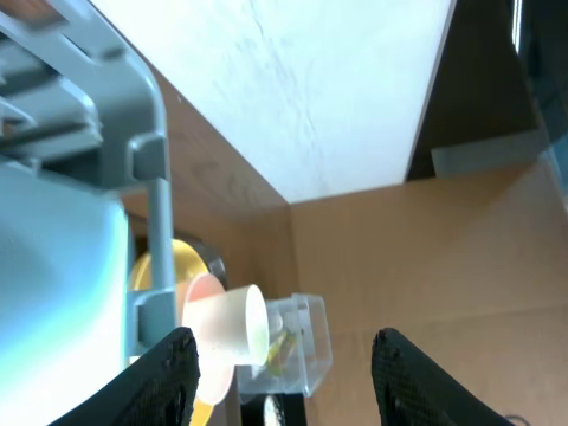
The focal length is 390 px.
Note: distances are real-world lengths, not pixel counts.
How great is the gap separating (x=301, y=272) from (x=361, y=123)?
564 mm

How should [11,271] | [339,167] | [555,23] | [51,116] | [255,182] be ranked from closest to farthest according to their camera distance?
1. [11,271]
2. [51,116]
3. [255,182]
4. [339,167]
5. [555,23]

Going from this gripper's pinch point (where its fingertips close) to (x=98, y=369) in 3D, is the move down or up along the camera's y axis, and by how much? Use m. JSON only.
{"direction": "down", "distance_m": 0.026}

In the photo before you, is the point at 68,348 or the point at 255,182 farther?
the point at 255,182

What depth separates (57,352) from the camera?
5.23 inches

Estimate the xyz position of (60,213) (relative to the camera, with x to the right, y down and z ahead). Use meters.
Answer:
(-0.085, 0.000, 0.145)

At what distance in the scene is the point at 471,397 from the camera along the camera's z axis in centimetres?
6.2

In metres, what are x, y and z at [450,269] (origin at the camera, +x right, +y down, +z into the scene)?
(0.482, 0.163, 1.114)

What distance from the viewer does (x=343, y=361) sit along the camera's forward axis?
1.111 metres

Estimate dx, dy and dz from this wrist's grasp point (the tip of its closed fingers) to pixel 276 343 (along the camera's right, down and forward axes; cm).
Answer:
(-0.9, 14.2, 42.2)

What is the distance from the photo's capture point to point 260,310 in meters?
0.394

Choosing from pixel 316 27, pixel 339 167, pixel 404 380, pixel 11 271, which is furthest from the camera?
pixel 339 167

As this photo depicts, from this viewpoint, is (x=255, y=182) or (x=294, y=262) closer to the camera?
(x=255, y=182)

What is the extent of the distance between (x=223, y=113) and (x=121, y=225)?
1.640 ft

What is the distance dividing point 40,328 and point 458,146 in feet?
4.096

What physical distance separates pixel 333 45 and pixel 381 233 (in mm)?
752

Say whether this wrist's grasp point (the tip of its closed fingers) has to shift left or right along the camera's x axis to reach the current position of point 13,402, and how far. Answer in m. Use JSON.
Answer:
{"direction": "left", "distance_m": 0.083}

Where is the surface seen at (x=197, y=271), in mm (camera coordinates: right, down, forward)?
(-96, 65, 424)

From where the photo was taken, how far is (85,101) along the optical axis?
0.229 meters

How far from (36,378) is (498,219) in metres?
1.216

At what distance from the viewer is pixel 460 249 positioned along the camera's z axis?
1.120 metres

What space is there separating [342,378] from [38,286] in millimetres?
1100

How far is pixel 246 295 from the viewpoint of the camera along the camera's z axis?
1.179ft

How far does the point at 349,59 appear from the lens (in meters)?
0.554

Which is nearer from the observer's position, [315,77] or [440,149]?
[315,77]

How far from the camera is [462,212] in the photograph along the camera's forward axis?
113.9 cm

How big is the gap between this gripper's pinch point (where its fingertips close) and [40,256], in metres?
0.094
